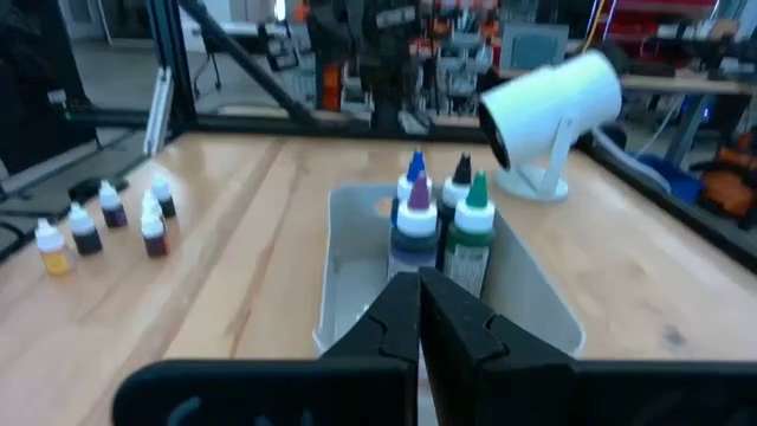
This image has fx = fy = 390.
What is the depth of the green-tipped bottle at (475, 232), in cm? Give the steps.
Actual span ≈ 3.1 cm
Edges: (449, 226), (493, 237)
Apparent span = sqrt((493 - 449)^2 + (237 - 226)^2) = 45 px
Distance from the camera = focal length * actual span / apparent span = 390 * 3.1 / 45 = 26.9 cm
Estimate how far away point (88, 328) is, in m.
0.280
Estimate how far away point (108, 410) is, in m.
0.228
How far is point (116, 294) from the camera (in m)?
0.314
